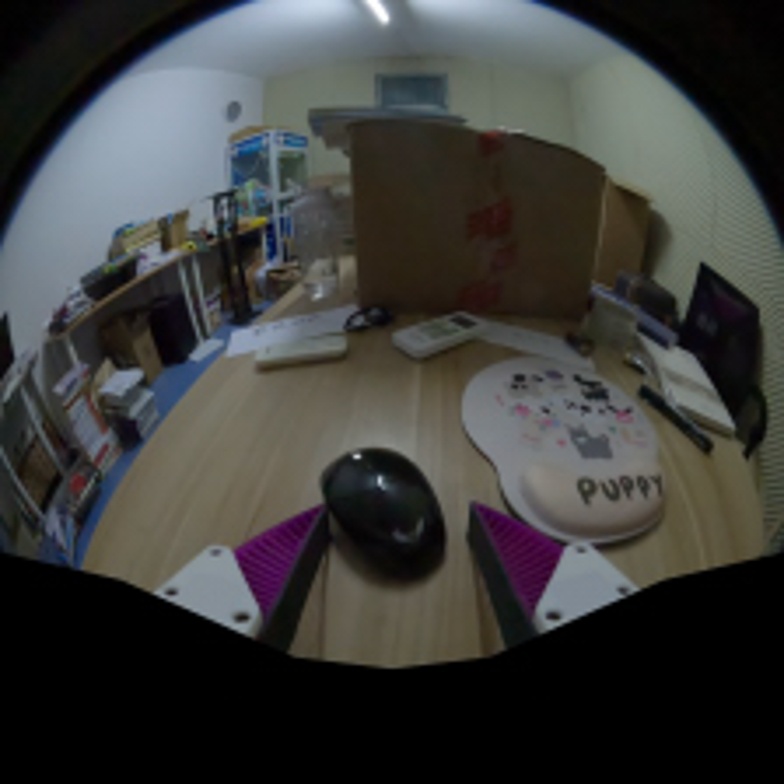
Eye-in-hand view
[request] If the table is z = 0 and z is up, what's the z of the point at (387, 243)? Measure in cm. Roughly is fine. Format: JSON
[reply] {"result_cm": 12}
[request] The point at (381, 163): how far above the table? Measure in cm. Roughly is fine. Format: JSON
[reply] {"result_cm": 24}
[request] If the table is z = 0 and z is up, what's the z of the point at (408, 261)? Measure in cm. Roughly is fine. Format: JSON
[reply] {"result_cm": 9}
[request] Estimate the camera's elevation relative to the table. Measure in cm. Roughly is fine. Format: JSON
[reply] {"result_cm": 19}
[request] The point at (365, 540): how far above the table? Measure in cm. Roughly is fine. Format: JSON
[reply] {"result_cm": 3}
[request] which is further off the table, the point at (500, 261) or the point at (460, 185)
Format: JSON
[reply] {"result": "point at (460, 185)"}
